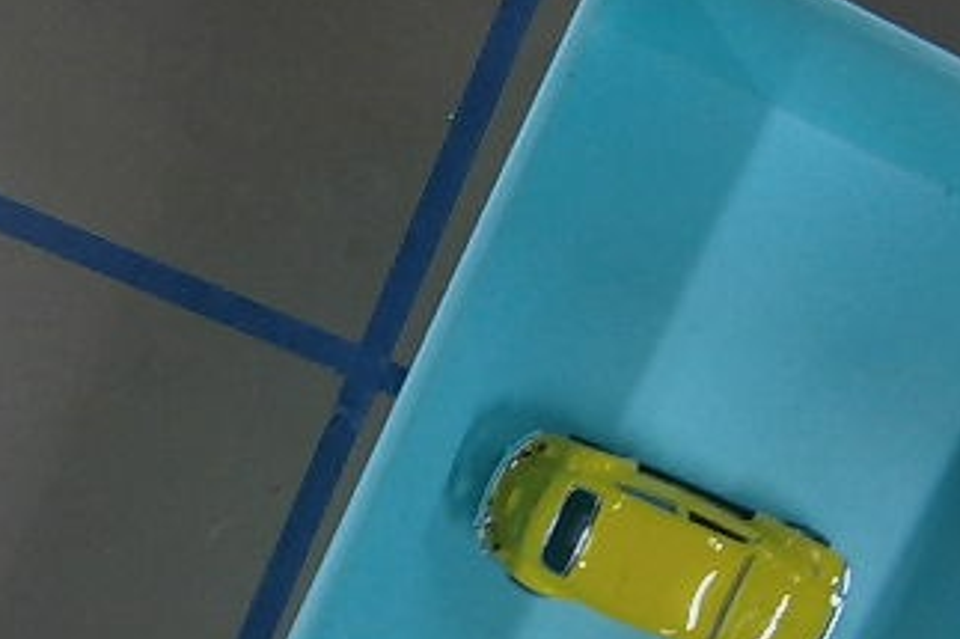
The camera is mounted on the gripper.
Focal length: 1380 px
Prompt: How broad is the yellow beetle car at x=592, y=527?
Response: 4.4 centimeters

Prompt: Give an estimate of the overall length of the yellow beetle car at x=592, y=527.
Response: 11.1 centimeters

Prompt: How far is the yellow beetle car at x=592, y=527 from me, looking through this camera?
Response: 38.4 centimeters

